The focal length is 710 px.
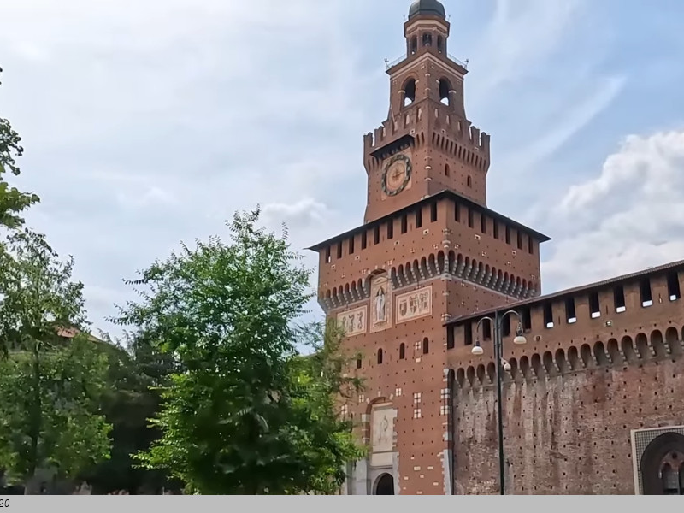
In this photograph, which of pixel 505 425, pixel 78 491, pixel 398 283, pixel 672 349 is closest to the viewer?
pixel 672 349

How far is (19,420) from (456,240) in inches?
795

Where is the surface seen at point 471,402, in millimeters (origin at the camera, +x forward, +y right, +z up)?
(31908, 5883, -6612)

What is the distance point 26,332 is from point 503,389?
2026 cm

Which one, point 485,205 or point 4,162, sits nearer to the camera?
point 4,162

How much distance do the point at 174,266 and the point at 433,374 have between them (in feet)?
54.0

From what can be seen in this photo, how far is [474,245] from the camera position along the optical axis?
35.3 metres

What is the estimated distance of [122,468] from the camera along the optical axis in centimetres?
4039

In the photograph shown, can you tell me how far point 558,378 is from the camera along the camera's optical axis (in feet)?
94.5

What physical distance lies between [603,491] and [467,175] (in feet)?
64.3

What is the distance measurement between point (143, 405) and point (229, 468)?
956 inches

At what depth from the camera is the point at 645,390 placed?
84.5 ft

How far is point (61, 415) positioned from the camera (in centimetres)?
2457

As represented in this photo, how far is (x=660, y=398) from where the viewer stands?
25.2 metres

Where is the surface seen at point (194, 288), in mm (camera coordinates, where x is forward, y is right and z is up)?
(19686, -3992, -870)

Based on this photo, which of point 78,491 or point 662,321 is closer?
point 662,321

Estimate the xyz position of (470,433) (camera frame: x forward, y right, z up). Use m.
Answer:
(31.56, 5.78, -7.96)

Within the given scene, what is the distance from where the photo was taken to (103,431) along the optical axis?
89.4 ft

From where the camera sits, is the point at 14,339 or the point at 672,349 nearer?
the point at 14,339

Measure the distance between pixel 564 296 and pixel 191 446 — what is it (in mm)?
17065

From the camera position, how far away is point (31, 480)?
26183 millimetres

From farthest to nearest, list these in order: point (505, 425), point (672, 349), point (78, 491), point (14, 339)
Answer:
point (78, 491), point (505, 425), point (672, 349), point (14, 339)

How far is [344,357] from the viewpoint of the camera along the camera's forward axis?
3081cm
